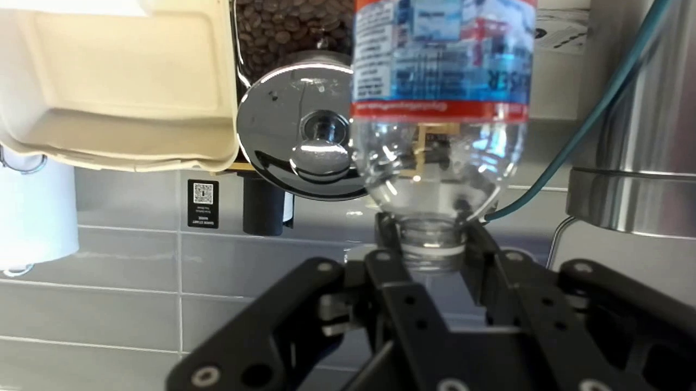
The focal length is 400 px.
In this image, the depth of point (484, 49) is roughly 4.6 inches.
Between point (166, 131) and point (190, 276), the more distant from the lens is point (190, 276).
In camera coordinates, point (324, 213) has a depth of 23.8 inches.
